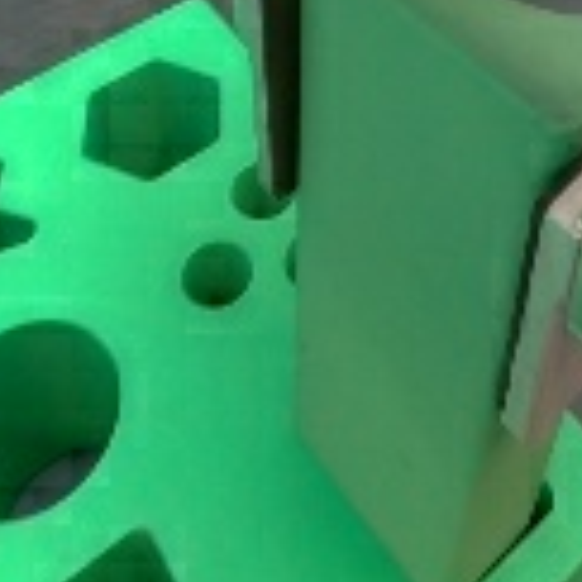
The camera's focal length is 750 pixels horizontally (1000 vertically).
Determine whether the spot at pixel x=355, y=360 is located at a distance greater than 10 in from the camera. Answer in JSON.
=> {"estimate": false}
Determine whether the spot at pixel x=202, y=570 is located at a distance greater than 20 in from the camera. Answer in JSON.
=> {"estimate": false}
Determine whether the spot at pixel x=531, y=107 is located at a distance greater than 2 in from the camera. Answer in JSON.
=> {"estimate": true}
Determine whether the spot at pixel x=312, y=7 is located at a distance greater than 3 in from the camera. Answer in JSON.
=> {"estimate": true}
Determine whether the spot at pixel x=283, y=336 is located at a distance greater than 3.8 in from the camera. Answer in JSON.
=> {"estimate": true}
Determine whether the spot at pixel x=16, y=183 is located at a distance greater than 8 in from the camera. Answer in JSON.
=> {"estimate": true}
